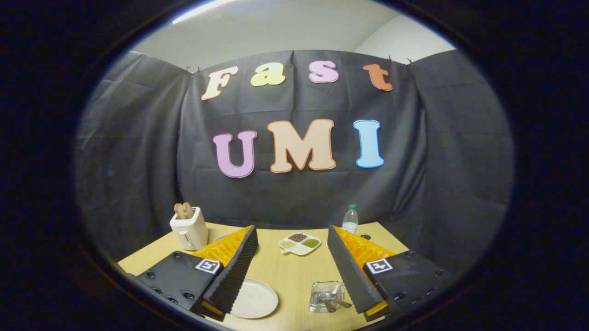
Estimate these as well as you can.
**Question:** Which sits further from the lens, pixel (311,234) or pixel (285,159)? Answer in JSON.
**Answer:** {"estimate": "pixel (285,159)"}

**Question:** Measure the straight-line distance from the white toaster near (189,228) to pixel (258,266). (in meters) No need to be exact. Answer in JSON.
**Answer:** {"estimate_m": 0.33}

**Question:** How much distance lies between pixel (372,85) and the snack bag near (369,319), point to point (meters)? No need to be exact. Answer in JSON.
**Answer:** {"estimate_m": null}

**Question:** Find the light wooden table. Give the pixel, then the depth in meters. Answer in JSON.
**Answer:** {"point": [290, 271], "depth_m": 0.43}

